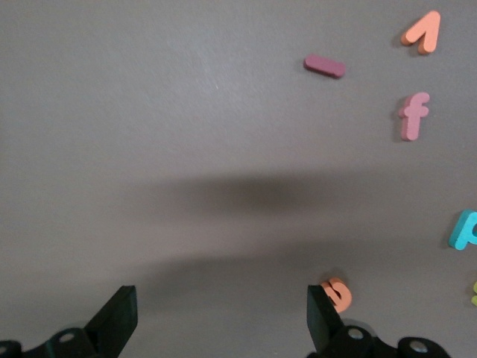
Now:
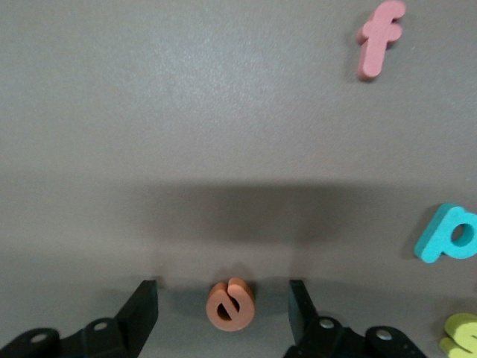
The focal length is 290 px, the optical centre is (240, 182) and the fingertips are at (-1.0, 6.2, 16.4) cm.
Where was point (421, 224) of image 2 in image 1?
[451, 225]
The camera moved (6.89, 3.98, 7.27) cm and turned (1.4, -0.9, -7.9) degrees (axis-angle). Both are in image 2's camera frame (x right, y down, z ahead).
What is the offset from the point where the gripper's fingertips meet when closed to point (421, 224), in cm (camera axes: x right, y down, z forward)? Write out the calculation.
In image 1: (451, 225)
Lens distortion: small
With the camera's turn undone = (451, 225) rotated by (-1.4, 0.9, 7.9) degrees = (451, 262)
Parallax in y = 262 - 224 = 38 px
Pixels from centre = 262 - 182 = 80 px
Depth = (focal length × move down - pixels from centre × move ahead) / parallax = (290 × 3.98 - 80 × 7.27) / 38 = (1154.2 - 581.6) / 38 = 572.6 / 38 = 15.1 cm
Right of the camera = (x - centre x) × depth / focal length = (421 - 240) × 15.1 / 290 = 9.4 cm
Down from the camera = (y - centre y) × depth / focal length = (224 - 182) × 15.1 / 290 = 2.2 cm
From the fingertips = (right, down, depth) - fingertips = (9.4, 2.2, 15.1) - (-1.0, 6.2, 16.4) = (10.4, -4.0, -1.3) cm
If I closed now, would that point be between the fingertips? no
